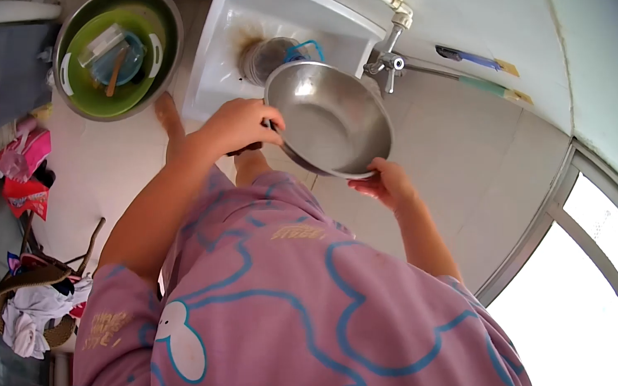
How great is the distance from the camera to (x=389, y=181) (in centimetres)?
43.0

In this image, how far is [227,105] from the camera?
339 mm

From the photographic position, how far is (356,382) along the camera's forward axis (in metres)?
0.131

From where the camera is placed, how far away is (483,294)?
1.858 feet

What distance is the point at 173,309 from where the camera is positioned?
5.60 inches

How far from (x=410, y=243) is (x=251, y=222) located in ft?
0.873

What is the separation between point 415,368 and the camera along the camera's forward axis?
0.134 metres

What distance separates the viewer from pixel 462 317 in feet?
0.569

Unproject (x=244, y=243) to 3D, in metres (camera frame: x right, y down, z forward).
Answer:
(-0.063, 0.049, 0.238)

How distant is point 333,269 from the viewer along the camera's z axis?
0.209 m

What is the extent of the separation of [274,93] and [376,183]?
26.1cm

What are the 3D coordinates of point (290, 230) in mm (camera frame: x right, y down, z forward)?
(-19, 38, 254)

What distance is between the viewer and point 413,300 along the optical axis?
184 millimetres

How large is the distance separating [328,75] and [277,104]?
141 mm

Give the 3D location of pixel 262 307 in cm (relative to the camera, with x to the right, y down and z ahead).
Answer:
(-3.1, 7.7, 15.7)

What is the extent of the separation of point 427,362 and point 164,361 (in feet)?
0.572
